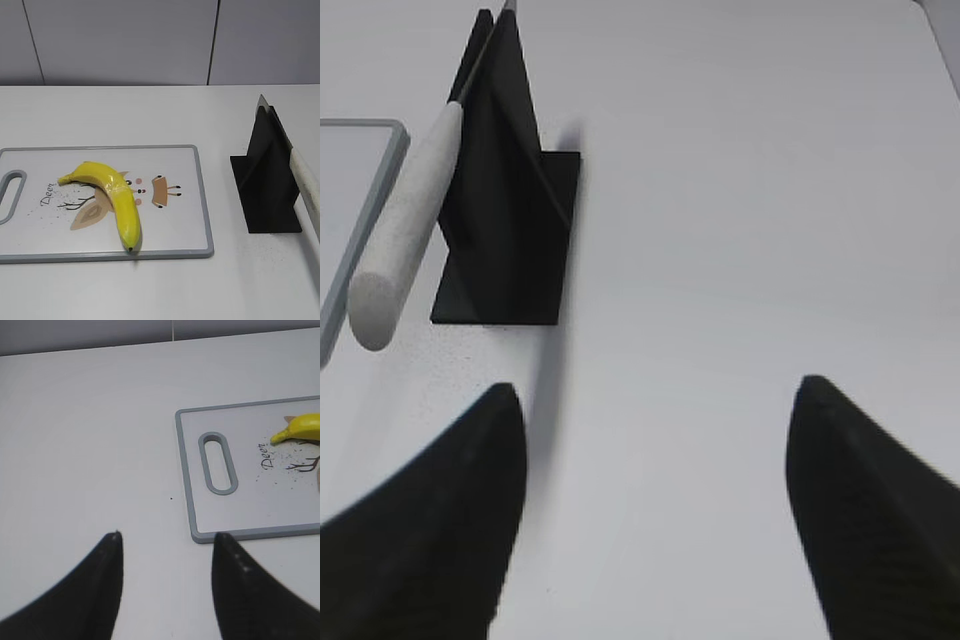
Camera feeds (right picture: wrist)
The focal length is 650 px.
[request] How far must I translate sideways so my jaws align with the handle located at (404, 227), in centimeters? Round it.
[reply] left 10
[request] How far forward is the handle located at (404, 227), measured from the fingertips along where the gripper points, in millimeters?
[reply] 150
